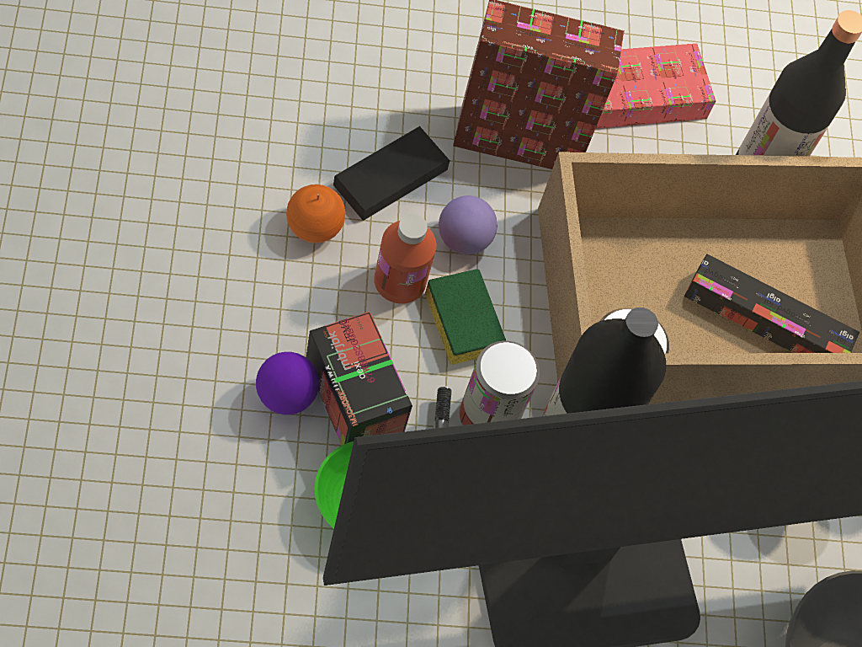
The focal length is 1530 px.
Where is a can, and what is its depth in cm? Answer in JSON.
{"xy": [500, 384], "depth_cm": 154.8}
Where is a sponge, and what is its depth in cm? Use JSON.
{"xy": [463, 314], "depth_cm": 168.4}
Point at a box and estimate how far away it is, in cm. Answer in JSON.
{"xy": [358, 379], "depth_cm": 158.2}
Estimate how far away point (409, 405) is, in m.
1.577
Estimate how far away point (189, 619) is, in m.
1.521
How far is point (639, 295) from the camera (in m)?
1.757
